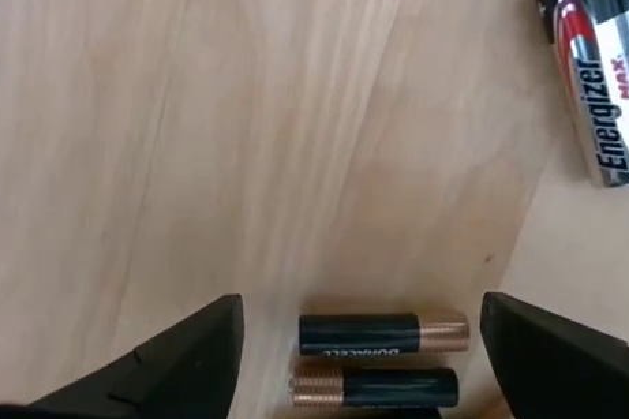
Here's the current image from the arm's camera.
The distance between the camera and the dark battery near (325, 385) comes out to four inches.
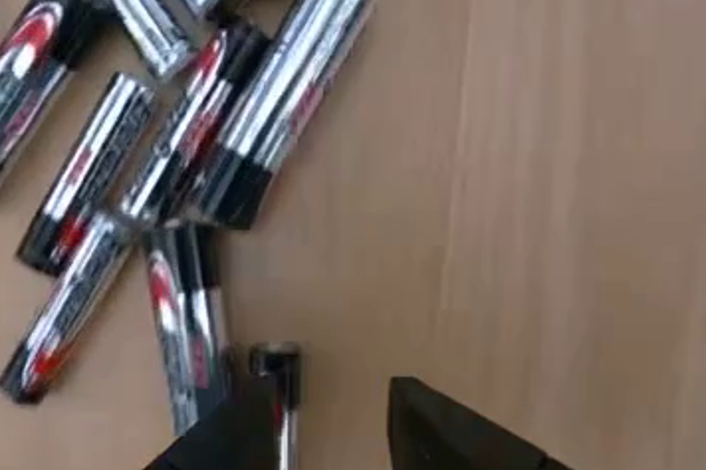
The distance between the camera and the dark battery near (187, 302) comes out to five inches.
